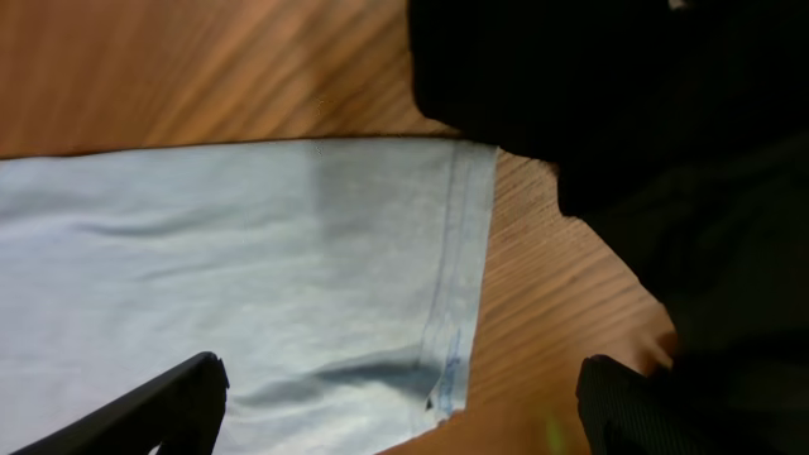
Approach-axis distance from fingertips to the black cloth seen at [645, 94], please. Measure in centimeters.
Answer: 6.6 centimeters
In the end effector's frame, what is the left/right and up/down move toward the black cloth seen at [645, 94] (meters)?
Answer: 0.079 meters to the right / 0.055 meters up
